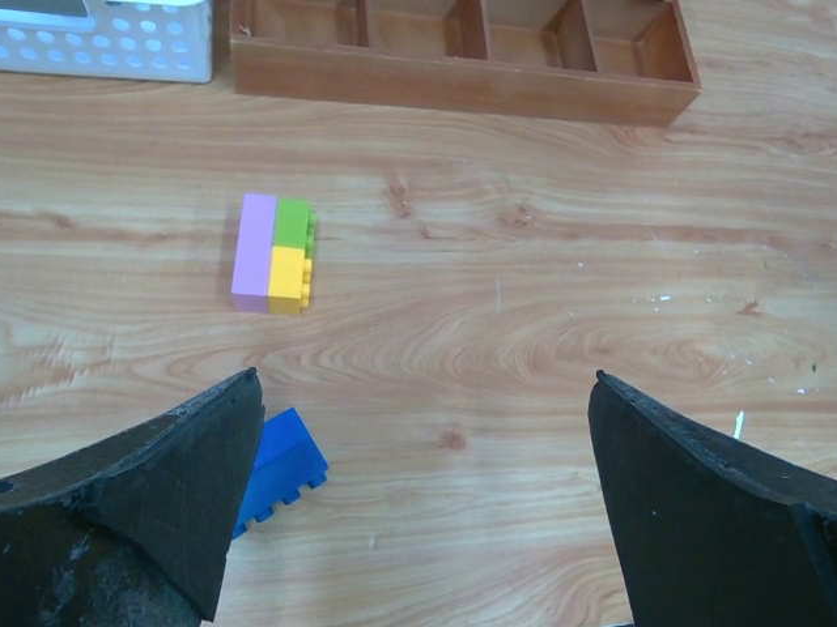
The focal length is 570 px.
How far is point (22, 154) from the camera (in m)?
0.344
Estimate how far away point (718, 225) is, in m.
0.456
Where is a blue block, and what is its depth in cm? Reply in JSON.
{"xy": [292, 466], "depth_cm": 29.4}
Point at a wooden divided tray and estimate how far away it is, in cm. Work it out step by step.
Location: (480, 58)
Opposite edges: (234, 62), (693, 62)
Size in pixels = 693 - 234 = 459 px
Physical size: about 34.5 cm
Depth = focal length * physical size / size in pixels = 570 * 34.5 / 459 = 42.8 cm
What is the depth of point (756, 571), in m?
0.074
